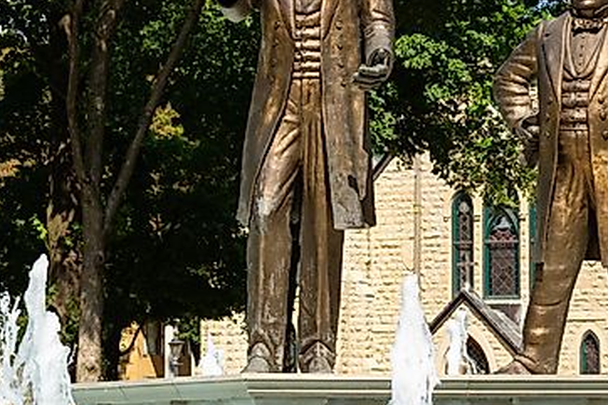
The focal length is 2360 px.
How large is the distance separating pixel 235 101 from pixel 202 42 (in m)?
0.95

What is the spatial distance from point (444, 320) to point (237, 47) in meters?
25.8

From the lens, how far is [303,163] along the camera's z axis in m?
14.1

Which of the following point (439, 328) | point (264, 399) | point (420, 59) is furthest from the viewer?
point (439, 328)

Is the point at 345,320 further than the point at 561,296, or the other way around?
the point at 345,320

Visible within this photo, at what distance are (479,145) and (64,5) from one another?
672cm

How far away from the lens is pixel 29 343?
3038 cm

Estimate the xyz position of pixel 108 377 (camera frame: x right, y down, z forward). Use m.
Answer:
(-3.26, 2.91, 39.69)

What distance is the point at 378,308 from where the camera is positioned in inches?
2329

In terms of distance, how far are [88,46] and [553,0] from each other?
832cm

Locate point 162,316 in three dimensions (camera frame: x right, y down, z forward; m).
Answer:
(-2.48, 2.00, 41.67)

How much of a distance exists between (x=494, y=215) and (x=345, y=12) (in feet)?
145

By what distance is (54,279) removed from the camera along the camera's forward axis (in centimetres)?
3601

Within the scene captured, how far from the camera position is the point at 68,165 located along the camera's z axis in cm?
3742

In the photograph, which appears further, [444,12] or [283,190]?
[444,12]

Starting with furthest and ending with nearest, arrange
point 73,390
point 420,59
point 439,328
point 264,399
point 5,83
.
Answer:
point 439,328
point 5,83
point 420,59
point 73,390
point 264,399

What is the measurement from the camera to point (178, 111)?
3809 centimetres

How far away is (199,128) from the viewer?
37347 millimetres

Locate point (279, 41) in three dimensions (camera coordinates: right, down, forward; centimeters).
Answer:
(-15, -96, 1410)

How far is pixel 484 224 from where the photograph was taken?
5850cm

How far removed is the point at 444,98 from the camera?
31803 mm

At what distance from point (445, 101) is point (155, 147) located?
31.8 ft

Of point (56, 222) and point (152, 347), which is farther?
point (152, 347)
